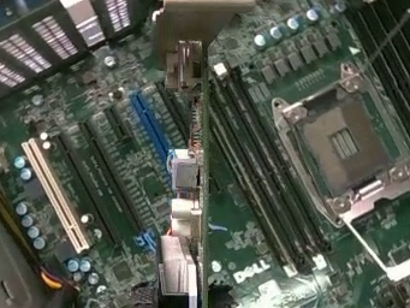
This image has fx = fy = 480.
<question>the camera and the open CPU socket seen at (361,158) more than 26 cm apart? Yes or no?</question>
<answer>yes</answer>
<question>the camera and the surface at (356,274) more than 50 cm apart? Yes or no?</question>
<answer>no</answer>
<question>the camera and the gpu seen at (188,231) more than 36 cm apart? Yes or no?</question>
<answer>no</answer>
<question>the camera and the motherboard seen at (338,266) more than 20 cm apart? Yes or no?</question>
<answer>yes</answer>
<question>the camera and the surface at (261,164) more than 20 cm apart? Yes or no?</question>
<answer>yes</answer>
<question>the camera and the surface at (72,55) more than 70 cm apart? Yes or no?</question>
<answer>no</answer>
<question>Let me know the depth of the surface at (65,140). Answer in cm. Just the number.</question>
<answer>32.2</answer>
